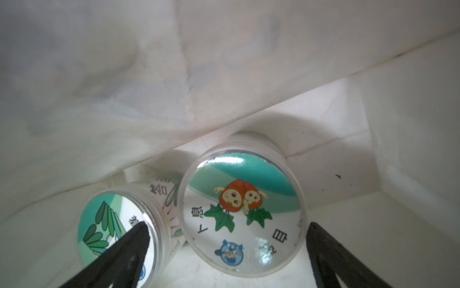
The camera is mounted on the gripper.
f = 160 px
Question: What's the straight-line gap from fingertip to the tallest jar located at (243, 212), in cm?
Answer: 1.7 cm

